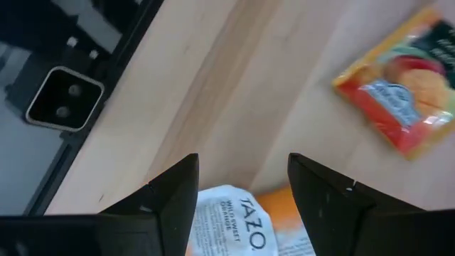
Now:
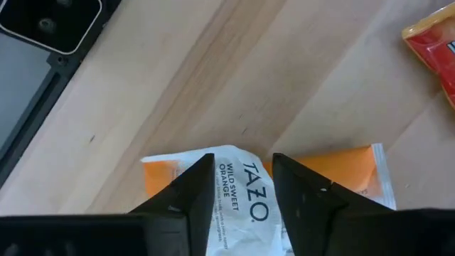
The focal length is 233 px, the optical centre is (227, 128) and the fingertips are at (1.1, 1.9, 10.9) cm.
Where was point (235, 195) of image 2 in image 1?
[236, 227]
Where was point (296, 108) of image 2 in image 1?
[266, 148]
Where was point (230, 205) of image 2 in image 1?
[232, 236]
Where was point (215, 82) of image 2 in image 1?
[198, 137]
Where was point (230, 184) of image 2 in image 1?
[231, 218]
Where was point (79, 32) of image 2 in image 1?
[86, 112]
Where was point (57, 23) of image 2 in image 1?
[70, 109]
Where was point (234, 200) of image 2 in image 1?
[236, 232]
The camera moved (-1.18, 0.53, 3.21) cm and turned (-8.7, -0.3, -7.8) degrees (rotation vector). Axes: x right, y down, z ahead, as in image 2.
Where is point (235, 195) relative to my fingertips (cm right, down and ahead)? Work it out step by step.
Match in image 1: (236, 227)
Lens distortion: small
Corrected for the turn = (236, 227) rotated by (8.7, 0.3, 7.8) degrees = (226, 188)
Parallax in x = 226 - 235 = -9 px, too small to triangulate
Depth by eye ≈ 11.9 cm
Right of the camera = (x - centre x) * depth / focal length = (235 - 227) * 11.9 / 233 = 0.4 cm
Down from the camera = (y - centre y) * depth / focal length = (195 - 128) * 11.9 / 233 = 3.4 cm
Offset = (right, down, depth) - fingertips = (0.4, 3.4, 11.9) - (1.1, 1.9, 10.9) = (-0.7, 1.5, 1.0) cm
If I closed now, would that point be between the fingertips? no
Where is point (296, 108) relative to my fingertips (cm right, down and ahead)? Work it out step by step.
Match in image 1: (266, 148)
Lens distortion: small
Corrected for the turn = (266, 148) rotated by (8.7, 0.3, 7.8) degrees = (266, 118)
Parallax in x = 266 - 296 = -30 px
Pixels from centre = 266 - 227 = 39 px
Depth = (focal length * move right - pixels from centre * move ahead) / parallax = (233 * (-1.18) - 39 * 3.21) / (-30) = (-274.94 - 125.19) / (-30) = -400.13 / (-30) = 13.3 cm
Right of the camera = (x - centre x) * depth / focal length = (296 - 227) * 13.3 / 233 = 3.9 cm
Down from the camera = (y - centre y) * depth / focal length = (108 - 128) * 13.3 / 233 = -1.1 cm
Offset = (right, down, depth) - fingertips = (3.9, -1.1, 13.3) - (1.1, 1.9, 10.9) = (2.8, -3.0, 2.4) cm
If I closed now, would that point be between the fingertips? no
